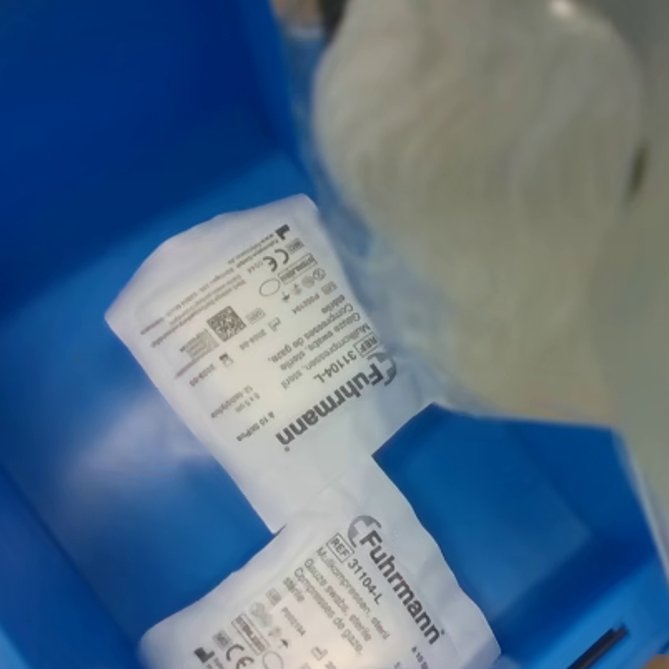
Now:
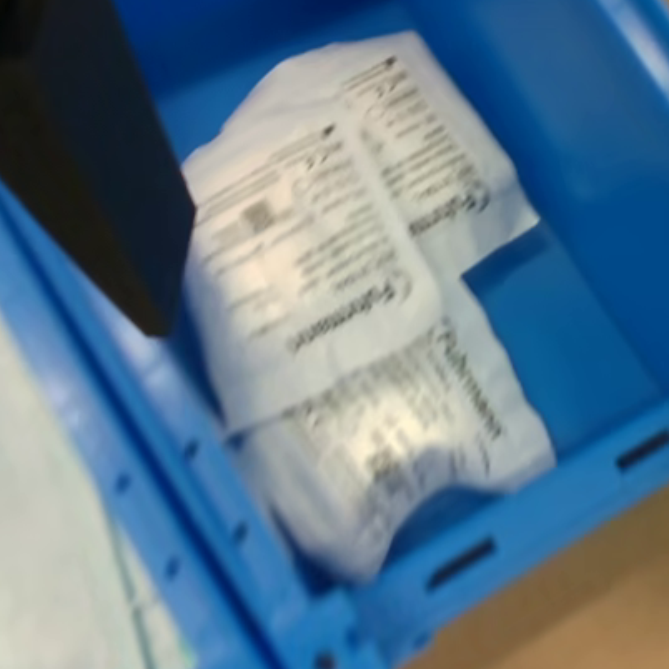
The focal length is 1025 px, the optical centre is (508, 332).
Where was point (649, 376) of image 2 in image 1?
[587, 532]
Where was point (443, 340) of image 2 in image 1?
[367, 541]
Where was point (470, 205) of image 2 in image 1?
[376, 379]
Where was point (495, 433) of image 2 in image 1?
[432, 635]
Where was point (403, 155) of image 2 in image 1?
[301, 343]
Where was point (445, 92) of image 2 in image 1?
[338, 262]
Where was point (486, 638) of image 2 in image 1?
out of view
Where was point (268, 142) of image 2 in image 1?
[153, 349]
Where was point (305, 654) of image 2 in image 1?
out of view
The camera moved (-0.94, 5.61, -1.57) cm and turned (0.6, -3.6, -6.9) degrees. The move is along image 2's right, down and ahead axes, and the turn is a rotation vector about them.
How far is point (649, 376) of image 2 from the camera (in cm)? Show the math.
Match in image 1: (587, 532)
Lens distortion: small
Without the rotation = (587, 532) rotated by (-0.6, 3.6, 6.9) degrees = (627, 556)
Disparity in y = 556 - 376 = 180 px
Pixels from centre = 556 - 332 = 224 px
Depth = (focal length * move down - pixels from centre * move ahead) / disparity = (1025 * 5.61 - 224 * (-1.57)) / 180 = (5750.25 - (-351.68)) / 180 = 6101.93 / 180 = 33.9 cm
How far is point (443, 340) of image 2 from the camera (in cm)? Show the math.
Match in image 1: (367, 541)
Lens distortion: small
Without the rotation = (367, 541) rotated by (-0.6, 3.6, 6.9) degrees = (407, 536)
Disparity in y = 536 - 340 = 196 px
Pixels from centre = 536 - 332 = 204 px
Depth = (focal length * move down - pixels from centre * move ahead) / disparity = (1025 * 5.61 - 204 * (-1.57)) / 196 = (5750.25 - (-320.28)) / 196 = 6070.53 / 196 = 31.0 cm
